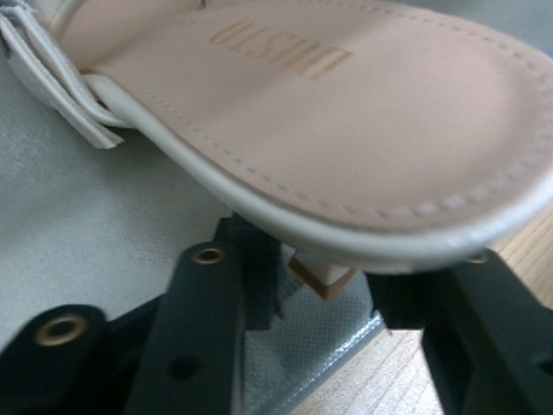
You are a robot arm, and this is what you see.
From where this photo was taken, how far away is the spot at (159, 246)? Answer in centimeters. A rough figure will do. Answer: 14 cm.
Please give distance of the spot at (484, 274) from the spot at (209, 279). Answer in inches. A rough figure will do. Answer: 2 in.
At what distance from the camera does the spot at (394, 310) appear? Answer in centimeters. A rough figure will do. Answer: 9 cm.
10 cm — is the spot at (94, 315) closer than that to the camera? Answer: Yes.
